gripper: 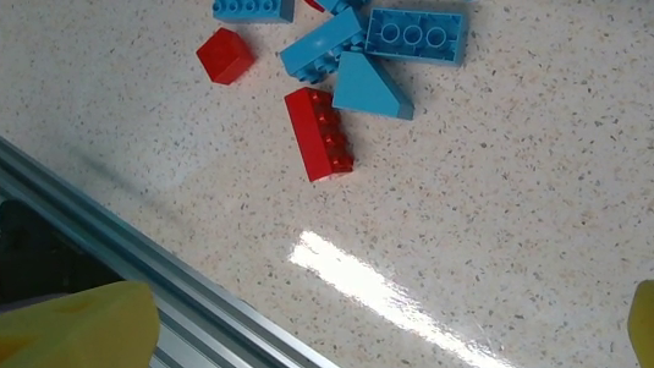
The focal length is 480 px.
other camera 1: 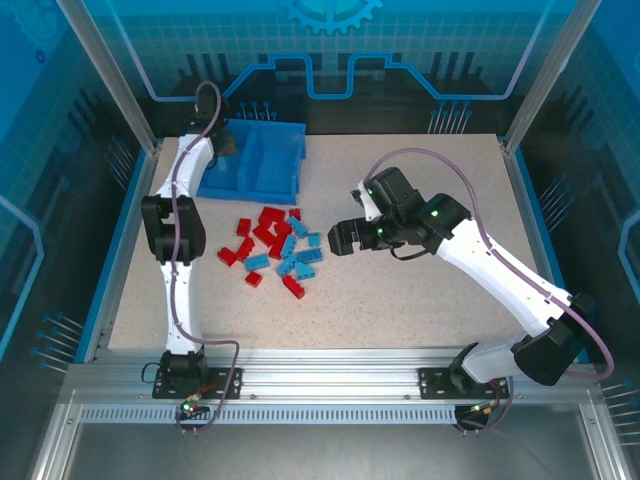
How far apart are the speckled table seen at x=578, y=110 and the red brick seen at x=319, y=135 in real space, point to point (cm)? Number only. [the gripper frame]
16.7

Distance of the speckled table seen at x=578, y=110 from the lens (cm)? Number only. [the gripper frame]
29.5

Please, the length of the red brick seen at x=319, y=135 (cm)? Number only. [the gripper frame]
6.3

